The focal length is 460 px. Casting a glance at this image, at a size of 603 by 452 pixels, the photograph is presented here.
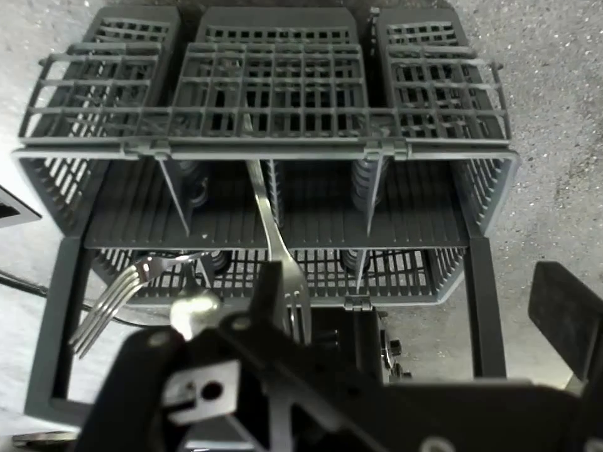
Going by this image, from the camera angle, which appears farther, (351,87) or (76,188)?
(76,188)

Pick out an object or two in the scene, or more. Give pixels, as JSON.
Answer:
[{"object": "fork", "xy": [291, 273]}]

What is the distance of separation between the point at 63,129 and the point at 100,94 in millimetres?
27

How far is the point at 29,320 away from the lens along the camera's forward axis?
63.6 cm

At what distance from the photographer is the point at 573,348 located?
13.0 centimetres

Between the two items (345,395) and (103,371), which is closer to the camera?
(345,395)

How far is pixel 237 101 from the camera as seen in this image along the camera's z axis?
214 mm

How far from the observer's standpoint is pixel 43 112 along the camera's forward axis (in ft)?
0.68

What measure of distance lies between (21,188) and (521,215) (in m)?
0.45

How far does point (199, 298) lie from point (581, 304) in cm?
23.6

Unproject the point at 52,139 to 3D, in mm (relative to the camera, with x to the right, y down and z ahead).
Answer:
(-106, -37, 201)

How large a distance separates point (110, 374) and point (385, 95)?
18.2cm

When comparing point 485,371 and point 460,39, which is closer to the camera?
point 485,371

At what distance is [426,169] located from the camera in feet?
0.94

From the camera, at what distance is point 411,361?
75.7 cm

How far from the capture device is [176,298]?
31.6 cm

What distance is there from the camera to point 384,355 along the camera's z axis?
0.57 metres

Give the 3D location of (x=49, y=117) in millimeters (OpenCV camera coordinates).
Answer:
(-113, -49, 212)
